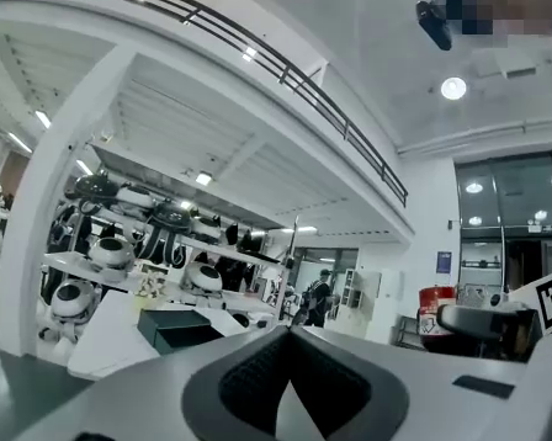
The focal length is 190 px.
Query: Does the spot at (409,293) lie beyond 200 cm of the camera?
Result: Yes.
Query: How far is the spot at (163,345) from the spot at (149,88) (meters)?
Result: 2.530 m.
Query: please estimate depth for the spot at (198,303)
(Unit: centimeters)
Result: 123.3 cm.
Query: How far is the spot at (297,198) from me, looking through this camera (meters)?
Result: 3.705 m.
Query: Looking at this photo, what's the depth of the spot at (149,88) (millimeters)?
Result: 1708 mm.
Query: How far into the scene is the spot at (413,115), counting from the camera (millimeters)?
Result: 3366 mm.
